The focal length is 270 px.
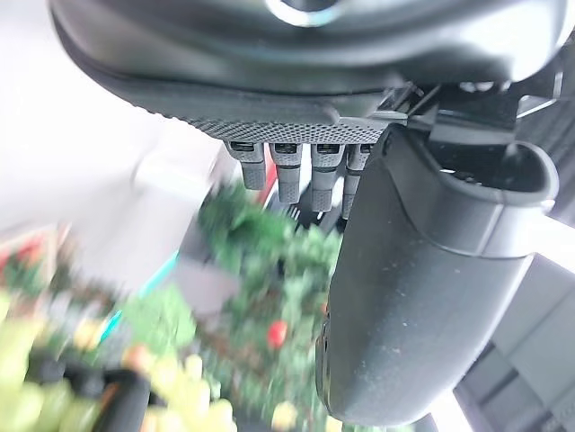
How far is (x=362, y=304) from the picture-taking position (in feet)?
0.24

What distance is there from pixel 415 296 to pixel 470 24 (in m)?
0.05

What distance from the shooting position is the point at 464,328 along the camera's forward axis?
0.07 meters

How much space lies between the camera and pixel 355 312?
78 millimetres

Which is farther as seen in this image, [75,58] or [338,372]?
[338,372]

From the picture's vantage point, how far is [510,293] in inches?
2.39

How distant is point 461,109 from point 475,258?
0.03 meters

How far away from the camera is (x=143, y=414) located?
0.17 m

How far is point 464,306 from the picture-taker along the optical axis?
0.204 ft

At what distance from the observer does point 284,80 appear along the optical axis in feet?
0.16

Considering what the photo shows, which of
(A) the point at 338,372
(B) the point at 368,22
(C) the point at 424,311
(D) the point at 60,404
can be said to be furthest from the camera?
(D) the point at 60,404

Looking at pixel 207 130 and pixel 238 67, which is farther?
pixel 207 130

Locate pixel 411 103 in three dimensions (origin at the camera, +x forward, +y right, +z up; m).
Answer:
(0.062, 0.025, 0.027)

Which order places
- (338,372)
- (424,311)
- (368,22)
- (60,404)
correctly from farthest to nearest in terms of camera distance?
(60,404) → (338,372) → (424,311) → (368,22)

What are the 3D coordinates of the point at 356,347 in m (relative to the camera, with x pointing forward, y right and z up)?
(0.078, 0.016, -0.035)

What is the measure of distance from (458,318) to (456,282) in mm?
11

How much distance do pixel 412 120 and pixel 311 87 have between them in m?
0.03

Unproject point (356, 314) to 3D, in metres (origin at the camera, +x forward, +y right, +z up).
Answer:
(0.077, 0.016, -0.025)

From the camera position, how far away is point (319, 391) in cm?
10.7

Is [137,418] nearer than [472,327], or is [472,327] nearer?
[472,327]

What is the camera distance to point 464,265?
5.7 centimetres

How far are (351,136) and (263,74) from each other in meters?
0.05

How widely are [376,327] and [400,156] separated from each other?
0.141 ft
